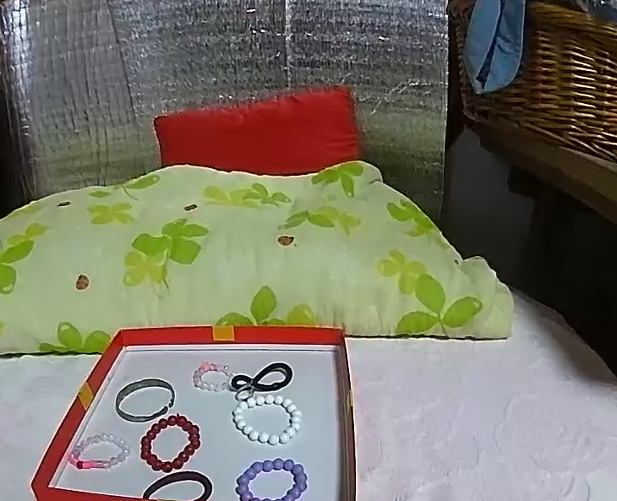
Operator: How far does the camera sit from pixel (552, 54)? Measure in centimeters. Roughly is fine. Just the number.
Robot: 68
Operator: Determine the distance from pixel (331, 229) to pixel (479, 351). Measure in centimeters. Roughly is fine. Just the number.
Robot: 24
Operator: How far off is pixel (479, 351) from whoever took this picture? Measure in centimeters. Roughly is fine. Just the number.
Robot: 63
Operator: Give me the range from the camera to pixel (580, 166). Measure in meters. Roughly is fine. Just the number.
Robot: 0.67
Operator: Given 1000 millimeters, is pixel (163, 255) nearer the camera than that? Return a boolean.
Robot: True
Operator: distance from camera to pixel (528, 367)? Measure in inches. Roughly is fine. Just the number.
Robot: 24
